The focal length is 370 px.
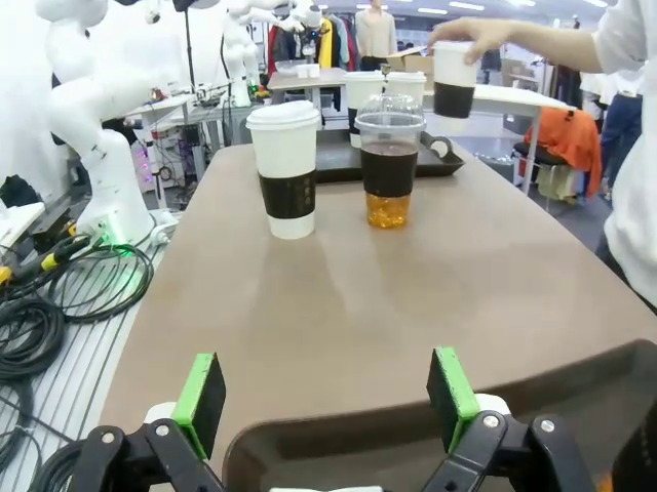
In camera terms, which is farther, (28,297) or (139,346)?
(28,297)

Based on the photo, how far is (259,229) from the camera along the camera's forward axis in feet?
1.699

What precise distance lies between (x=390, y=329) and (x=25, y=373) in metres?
0.557

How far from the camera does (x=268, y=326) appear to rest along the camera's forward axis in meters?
0.352

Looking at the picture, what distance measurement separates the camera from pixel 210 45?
7.722ft

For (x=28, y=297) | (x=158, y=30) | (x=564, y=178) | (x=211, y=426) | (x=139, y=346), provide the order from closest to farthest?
(x=211, y=426)
(x=139, y=346)
(x=28, y=297)
(x=158, y=30)
(x=564, y=178)

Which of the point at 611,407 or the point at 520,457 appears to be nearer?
the point at 520,457

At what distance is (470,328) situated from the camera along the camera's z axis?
0.336m

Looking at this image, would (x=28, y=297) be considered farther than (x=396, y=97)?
Yes

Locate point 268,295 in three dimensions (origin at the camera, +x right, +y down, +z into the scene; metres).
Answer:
(-0.065, 0.043, 0.393)

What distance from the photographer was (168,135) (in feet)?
9.288

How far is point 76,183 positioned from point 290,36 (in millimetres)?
2811

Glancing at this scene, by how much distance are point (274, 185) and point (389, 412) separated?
0.305 m

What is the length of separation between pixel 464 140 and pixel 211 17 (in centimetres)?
327.3

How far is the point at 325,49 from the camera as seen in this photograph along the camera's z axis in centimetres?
370.1

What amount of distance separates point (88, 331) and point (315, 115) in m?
0.514

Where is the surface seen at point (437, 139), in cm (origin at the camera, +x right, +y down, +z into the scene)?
(24.5, -26.2, 79.1)

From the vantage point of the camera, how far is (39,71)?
2.134 meters

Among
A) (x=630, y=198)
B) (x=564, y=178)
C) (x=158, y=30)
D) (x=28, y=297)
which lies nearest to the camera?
(x=630, y=198)

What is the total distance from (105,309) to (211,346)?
395 millimetres

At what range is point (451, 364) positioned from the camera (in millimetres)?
118

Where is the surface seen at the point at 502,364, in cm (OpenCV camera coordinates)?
(15.3, 9.7, 29.5)

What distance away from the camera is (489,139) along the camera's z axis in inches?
170.50
